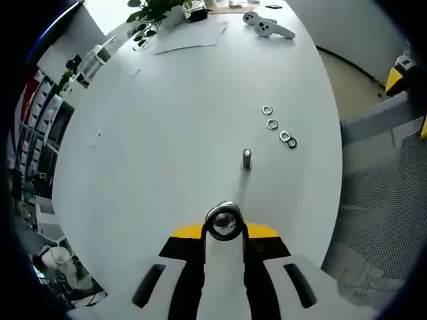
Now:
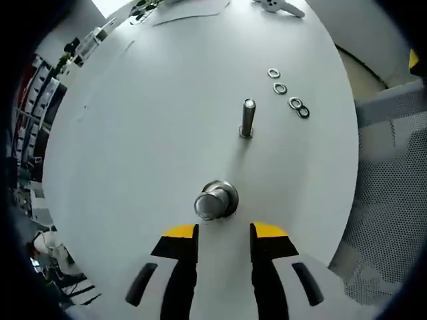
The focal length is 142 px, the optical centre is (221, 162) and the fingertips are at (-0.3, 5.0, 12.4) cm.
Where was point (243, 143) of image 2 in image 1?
[244, 175]
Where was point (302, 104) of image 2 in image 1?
[290, 136]
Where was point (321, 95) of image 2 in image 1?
[308, 124]
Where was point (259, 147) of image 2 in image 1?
[257, 175]
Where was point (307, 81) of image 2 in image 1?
[296, 113]
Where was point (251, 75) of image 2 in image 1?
[248, 113]
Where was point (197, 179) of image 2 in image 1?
[204, 197]
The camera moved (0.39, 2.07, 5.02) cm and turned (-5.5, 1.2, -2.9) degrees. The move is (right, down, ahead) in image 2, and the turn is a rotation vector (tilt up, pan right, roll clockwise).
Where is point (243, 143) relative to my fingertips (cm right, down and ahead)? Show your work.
Same point in image 1: (244, 175)
Lens distortion: small
Corrected for the turn = (244, 175) rotated by (5.5, -1.2, 2.9) degrees = (241, 162)
Shift in y = 162 - 143 = 19 px
Pixels from centre = 162 - 162 = 0 px
Depth = (focal length * move down - pixels from centre * move ahead) / shift = (142 * 2.07 - 0 * 5.02) / 19 = (293.94 - 0) / 19 = 293.94 / 19 = 15.5 cm
Right of the camera = (x - centre x) * depth / focal length = (243 - 221) * 15.5 / 142 = 2.4 cm
Down from the camera = (y - centre y) * depth / focal length = (143 - 162) * 15.5 / 142 = -2.1 cm
From the fingertips = (right, down, depth) - fingertips = (2.4, -2.1, 15.5) - (-0.3, 5.0, 12.4) = (2.7, -7.1, 3.1) cm
Between the fingers? no
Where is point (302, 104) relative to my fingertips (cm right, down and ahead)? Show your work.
Same point in image 1: (290, 136)
Lens distortion: too large to triangulate
Depth ~ 15.5 cm
Right of the camera ~ 10.8 cm
Down from the camera ~ -7.7 cm
From the fingertips = (right, down, depth) - fingertips = (10.8, -7.7, 15.5) - (-0.3, 5.0, 12.4) = (11.1, -12.7, 3.1) cm
Between the fingers? no
